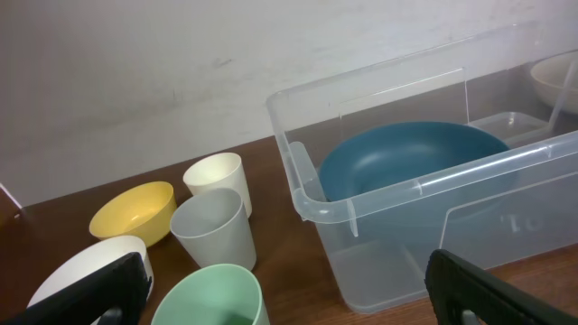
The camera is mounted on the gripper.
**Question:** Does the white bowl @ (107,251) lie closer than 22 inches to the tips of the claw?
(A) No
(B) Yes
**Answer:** (B)

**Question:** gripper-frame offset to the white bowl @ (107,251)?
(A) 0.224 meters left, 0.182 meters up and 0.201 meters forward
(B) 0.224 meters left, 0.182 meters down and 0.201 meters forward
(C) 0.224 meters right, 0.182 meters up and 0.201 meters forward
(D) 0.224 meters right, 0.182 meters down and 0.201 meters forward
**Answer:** (B)

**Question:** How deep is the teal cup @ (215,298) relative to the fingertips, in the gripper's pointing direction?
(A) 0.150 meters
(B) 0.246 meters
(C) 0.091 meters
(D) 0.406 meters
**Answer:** (C)

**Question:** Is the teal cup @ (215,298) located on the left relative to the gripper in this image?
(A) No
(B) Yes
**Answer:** (B)

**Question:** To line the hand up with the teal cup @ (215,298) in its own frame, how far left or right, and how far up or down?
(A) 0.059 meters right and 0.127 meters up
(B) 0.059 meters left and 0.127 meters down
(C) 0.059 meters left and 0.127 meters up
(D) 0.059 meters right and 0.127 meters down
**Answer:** (B)

